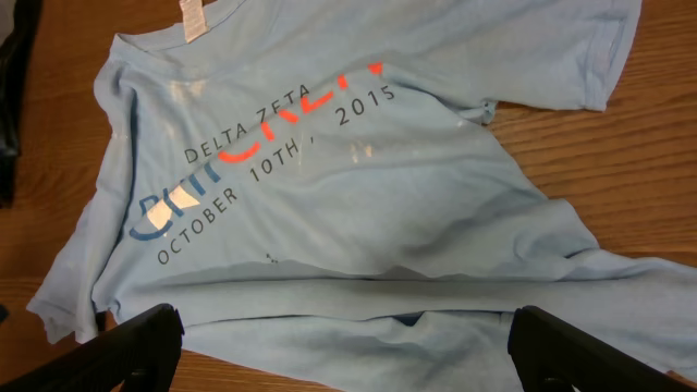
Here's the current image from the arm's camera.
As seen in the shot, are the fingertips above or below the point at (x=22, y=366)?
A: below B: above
B
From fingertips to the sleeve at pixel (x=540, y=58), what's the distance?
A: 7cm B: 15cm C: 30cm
C
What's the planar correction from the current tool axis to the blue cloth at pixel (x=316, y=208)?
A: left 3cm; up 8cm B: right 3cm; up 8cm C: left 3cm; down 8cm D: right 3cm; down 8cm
C
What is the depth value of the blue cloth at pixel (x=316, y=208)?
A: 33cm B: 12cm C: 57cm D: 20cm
A
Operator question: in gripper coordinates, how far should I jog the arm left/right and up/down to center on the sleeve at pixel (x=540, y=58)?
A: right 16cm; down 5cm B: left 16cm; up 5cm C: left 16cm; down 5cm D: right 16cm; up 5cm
D
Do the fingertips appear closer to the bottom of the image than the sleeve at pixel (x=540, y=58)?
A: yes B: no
A
